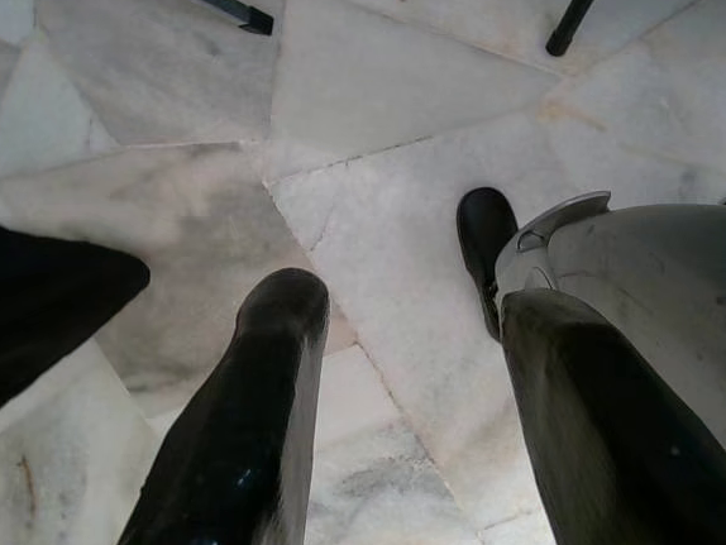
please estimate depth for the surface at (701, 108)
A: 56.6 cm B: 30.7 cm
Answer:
A
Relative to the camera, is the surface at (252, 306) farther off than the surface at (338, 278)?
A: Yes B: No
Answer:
B
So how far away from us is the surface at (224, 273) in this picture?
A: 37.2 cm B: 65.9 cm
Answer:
B
